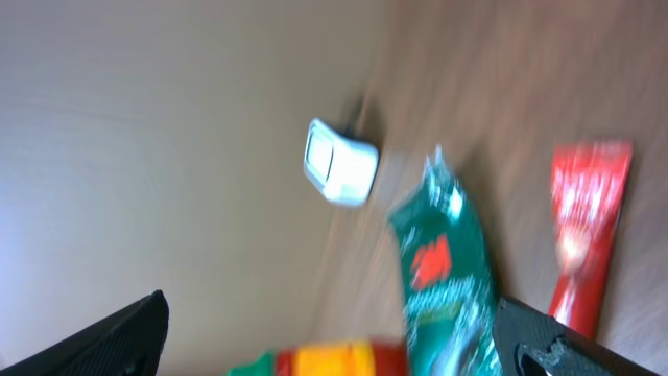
In the left-right direction, the teal packet at pixel (446, 271) is displaced from the claw by 93 millimetres to the right.
